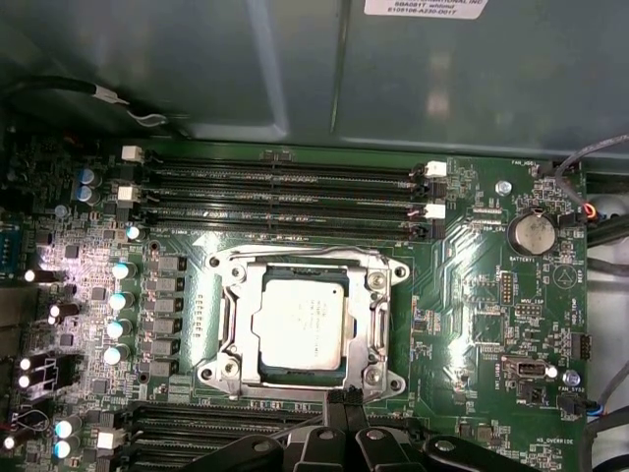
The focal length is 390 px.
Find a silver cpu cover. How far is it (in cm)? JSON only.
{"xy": [296, 315], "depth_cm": 18.8}
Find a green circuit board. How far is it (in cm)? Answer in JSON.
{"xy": [479, 304], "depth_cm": 19.6}
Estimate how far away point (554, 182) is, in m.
0.20
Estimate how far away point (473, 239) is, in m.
0.20
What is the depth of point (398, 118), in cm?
16.8
